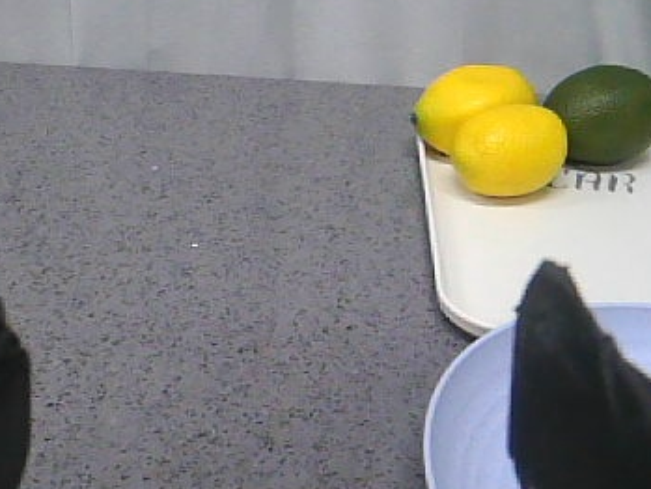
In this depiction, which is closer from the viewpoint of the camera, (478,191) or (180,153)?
(478,191)

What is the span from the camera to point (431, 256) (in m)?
0.523

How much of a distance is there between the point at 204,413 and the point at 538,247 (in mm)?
234

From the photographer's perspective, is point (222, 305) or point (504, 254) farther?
point (504, 254)

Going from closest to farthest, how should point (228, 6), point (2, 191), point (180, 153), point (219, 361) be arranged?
point (219, 361)
point (2, 191)
point (180, 153)
point (228, 6)

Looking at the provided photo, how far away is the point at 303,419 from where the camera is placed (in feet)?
1.316

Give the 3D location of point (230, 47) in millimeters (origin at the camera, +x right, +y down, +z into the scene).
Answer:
(-79, -164, 750)

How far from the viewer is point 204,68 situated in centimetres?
75.9

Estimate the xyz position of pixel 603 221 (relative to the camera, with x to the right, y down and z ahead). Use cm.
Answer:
(17.0, -1.5, 57.0)

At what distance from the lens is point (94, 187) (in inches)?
22.65

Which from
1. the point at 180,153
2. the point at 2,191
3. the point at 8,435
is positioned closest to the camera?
the point at 8,435

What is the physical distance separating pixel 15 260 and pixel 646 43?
1.716 ft

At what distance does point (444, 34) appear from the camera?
744mm

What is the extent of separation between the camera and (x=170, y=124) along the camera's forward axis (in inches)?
26.33

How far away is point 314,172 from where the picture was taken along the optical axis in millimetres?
610

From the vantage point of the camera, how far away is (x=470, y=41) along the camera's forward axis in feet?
2.449

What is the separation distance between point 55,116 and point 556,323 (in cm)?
61.9

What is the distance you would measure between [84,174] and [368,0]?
28.2 centimetres

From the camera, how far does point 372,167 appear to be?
62.3 cm

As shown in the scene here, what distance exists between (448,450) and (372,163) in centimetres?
30.1

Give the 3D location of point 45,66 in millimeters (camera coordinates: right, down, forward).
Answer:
(-238, -151, 760)

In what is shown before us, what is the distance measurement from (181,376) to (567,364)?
336mm

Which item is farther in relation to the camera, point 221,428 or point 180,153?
point 180,153
